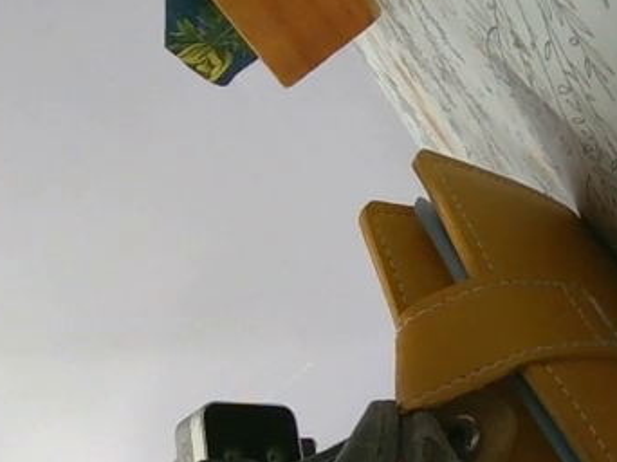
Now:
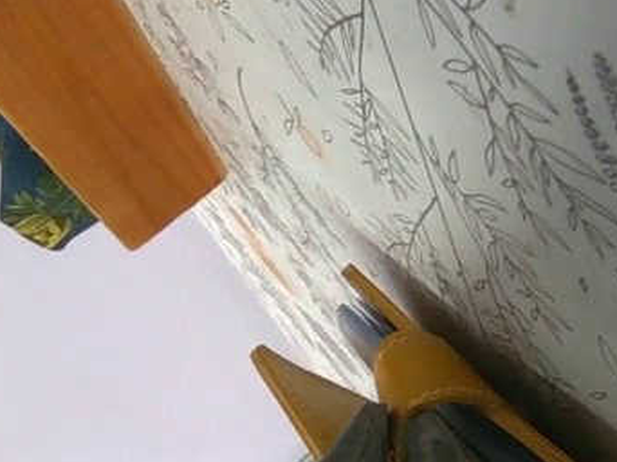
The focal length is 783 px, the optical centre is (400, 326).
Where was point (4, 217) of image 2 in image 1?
[169, 44]
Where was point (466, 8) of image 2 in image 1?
out of view
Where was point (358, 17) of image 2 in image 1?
out of view
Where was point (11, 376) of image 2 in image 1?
[210, 236]
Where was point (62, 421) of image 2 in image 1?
[254, 284]
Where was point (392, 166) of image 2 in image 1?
out of view
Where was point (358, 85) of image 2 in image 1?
out of view
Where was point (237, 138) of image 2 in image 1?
out of view
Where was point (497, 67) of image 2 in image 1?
out of view
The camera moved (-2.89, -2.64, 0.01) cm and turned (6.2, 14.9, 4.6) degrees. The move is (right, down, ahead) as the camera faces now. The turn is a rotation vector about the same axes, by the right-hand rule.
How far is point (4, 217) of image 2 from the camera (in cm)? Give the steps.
Match in image 1: (169, 44)
Lens distortion: small
With the camera's turn undone = (169, 44) rotated by (-6.2, -14.9, -4.6) degrees = (-86, 138)
Shift in x = -86 - 4 = -90 px
Pixels from centre = -86 - 400 = -486 px
Depth = (focal length * move right - pixels from centre * move ahead) / shift = (783 * (-2.89) - (-486) * 0.01) / (-90) = (-2262.87 - (-4.86)) / (-90) = -2258.01 / (-90) = 25.1 cm
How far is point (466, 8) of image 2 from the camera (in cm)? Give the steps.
Match in image 1: out of view, so can't triangulate
Depth by eye ~ 8.1 cm
